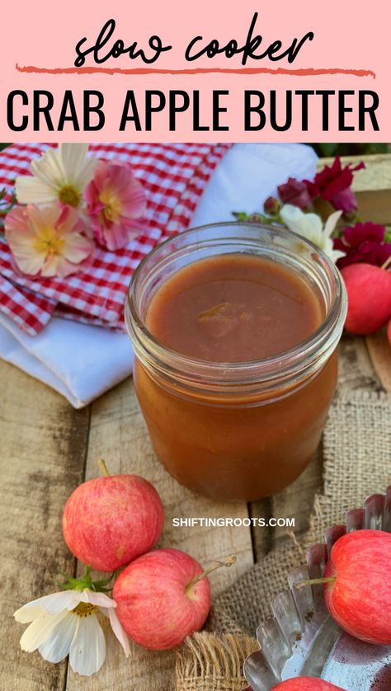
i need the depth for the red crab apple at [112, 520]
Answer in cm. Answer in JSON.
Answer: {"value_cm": 41.0}
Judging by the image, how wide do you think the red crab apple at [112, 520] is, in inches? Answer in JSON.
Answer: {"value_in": 1.6}
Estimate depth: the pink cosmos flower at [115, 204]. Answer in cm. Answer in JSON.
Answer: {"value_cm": 53.1}
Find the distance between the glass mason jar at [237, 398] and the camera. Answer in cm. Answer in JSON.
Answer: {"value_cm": 39.3}
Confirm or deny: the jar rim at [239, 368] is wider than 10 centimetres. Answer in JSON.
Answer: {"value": false}
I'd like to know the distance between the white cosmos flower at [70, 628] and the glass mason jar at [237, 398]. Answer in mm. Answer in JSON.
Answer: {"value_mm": 111}
